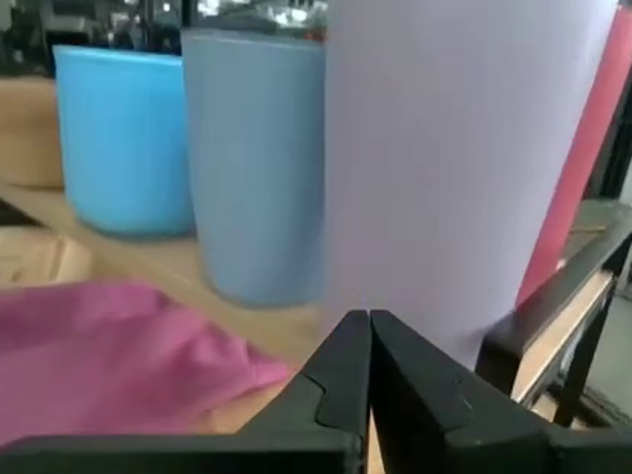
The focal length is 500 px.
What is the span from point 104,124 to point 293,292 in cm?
12.3

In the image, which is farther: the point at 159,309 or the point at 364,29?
the point at 159,309

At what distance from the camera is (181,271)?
0.233 metres

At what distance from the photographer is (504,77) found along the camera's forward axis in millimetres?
120

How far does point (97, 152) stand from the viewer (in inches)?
9.65

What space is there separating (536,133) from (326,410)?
98 millimetres

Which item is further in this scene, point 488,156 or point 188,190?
point 188,190

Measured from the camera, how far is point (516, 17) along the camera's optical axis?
0.377 feet

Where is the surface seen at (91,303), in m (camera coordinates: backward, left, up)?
(-0.457, 0.206, -0.061)

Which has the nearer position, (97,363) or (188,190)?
(188,190)

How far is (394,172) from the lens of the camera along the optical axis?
0.135 meters

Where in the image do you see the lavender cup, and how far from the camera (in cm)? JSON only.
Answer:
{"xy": [455, 138], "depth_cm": 12.7}

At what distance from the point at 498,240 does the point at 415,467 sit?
84mm

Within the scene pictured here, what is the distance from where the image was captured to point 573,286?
0.184 m

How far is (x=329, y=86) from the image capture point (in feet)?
0.468

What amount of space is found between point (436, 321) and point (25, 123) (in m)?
0.292

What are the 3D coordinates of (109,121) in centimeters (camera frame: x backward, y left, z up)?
(-23.8, 9.8, 5.5)

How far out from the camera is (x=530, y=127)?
0.413 ft
